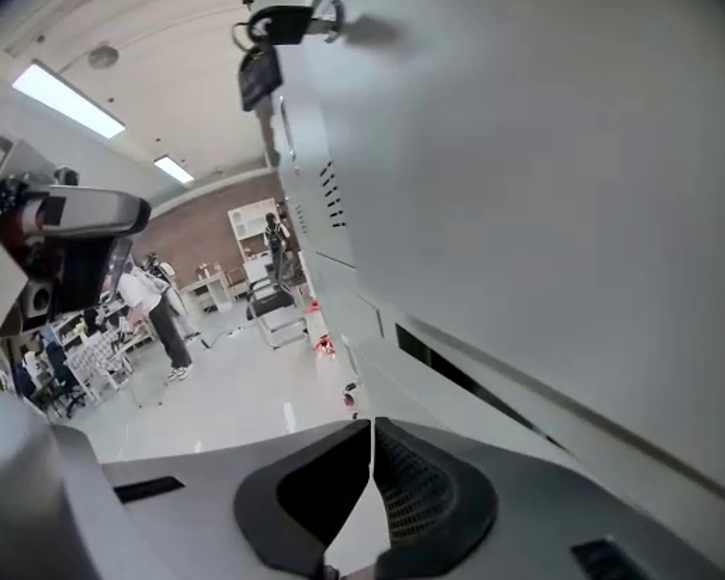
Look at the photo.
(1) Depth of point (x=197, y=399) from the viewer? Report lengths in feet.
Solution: 5.5 ft
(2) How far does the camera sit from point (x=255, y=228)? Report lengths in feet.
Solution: 12.9 ft
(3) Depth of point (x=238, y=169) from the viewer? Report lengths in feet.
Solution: 12.1 ft
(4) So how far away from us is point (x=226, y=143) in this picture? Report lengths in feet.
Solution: 9.4 ft
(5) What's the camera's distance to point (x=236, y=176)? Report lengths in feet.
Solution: 12.1 ft
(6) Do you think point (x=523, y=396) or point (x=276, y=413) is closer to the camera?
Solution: point (x=523, y=396)
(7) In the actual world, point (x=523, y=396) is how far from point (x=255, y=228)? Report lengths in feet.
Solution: 15.2 ft
